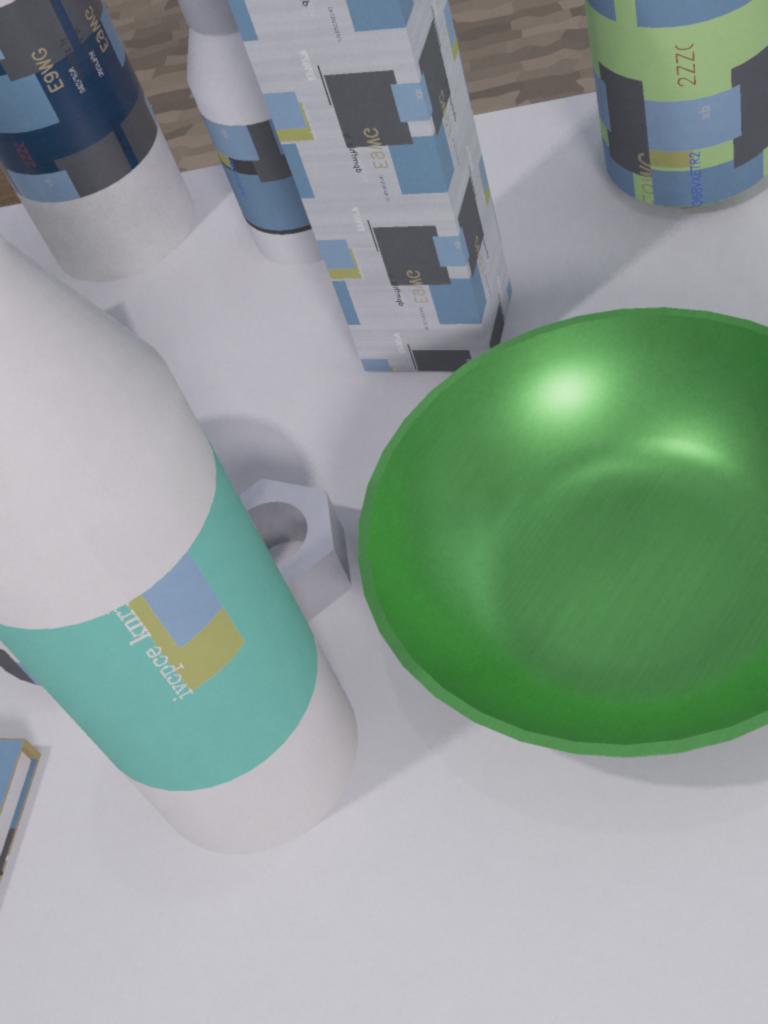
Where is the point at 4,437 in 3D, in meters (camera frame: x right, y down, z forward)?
(-0.065, -0.013, 0.218)

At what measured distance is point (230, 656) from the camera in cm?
27.7

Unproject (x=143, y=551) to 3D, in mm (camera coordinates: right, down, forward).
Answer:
(-46, 7, 242)

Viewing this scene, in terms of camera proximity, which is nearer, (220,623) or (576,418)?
(220,623)

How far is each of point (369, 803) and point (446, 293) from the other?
0.16 m

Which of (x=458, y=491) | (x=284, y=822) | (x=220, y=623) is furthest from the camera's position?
(x=458, y=491)

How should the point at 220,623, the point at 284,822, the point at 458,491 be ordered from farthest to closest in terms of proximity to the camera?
the point at 458,491 → the point at 284,822 → the point at 220,623

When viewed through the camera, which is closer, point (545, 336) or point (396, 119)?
point (396, 119)

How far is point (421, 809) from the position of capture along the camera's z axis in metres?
0.33

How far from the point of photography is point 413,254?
1.256 feet

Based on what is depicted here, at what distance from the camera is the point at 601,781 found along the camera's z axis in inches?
12.81

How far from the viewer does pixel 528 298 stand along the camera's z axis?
43.5cm

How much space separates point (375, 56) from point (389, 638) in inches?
5.88

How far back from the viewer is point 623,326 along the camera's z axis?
0.37 metres

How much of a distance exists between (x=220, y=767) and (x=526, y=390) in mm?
148

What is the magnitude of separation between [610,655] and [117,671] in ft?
0.46

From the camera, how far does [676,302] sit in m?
0.42

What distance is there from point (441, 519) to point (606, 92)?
16.0cm

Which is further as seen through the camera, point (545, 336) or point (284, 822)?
point (545, 336)

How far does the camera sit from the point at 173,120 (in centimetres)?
185.6

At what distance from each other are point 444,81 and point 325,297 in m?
0.12

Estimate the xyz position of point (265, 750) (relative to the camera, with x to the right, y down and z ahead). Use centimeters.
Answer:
(-2.8, 5.7, 30.4)

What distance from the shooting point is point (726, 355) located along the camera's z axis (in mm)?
362
